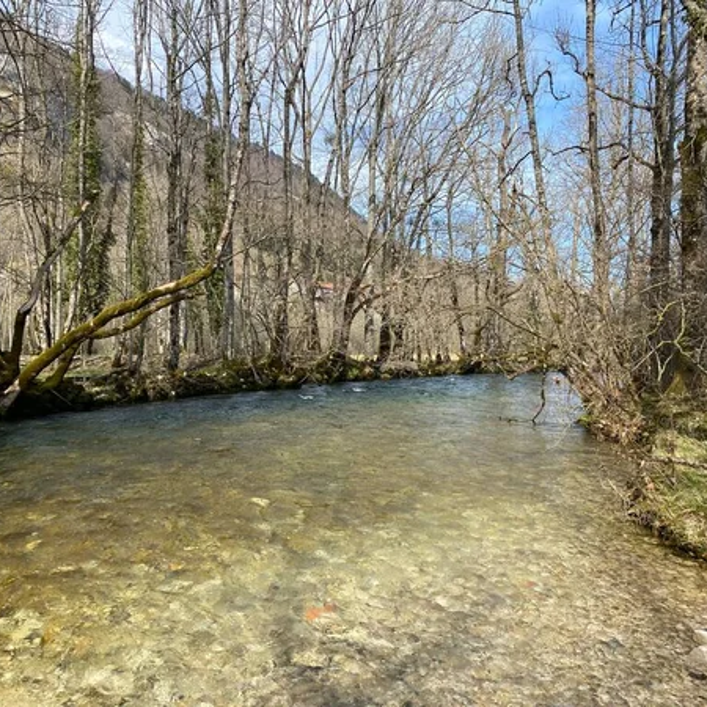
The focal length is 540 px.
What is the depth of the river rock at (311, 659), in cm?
278.7
